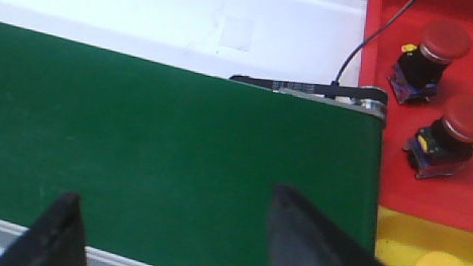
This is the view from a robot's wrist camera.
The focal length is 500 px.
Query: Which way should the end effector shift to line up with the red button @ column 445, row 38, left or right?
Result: Right
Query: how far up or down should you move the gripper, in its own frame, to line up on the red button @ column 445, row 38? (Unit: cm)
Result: 3.0 centimetres down
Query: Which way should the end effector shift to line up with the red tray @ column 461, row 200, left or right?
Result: Right
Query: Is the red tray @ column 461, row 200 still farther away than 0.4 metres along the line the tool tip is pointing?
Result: No
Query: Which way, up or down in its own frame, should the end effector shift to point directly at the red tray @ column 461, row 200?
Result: Down
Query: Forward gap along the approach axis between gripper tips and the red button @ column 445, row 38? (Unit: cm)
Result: Roughly 28.7 centimetres
